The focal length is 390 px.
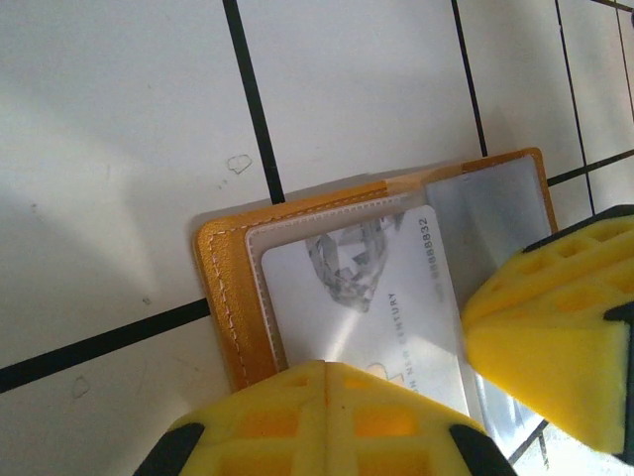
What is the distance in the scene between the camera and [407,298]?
10.8 cm

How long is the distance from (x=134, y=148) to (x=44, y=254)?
1.04 inches

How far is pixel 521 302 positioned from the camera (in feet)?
0.364

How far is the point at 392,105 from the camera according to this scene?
12.7 centimetres

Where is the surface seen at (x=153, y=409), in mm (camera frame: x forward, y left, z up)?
(79, 33, -34)

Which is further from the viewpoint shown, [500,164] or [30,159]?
[500,164]

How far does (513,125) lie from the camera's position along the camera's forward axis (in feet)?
0.565

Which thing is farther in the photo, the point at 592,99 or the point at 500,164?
the point at 592,99

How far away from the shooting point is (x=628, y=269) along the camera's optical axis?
0.321ft

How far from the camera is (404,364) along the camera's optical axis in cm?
10.7

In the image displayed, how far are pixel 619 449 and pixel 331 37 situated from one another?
127 mm

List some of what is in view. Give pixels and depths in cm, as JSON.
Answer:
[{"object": "silver-white credit card", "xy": [367, 307], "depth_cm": 10.2}]

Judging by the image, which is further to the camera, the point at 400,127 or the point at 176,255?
the point at 400,127

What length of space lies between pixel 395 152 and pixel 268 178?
48mm

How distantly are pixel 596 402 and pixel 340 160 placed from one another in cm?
8.6

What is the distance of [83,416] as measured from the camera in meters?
0.072

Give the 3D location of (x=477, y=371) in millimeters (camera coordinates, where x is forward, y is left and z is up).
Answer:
(115, -48, -39)

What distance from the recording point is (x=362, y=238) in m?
0.104
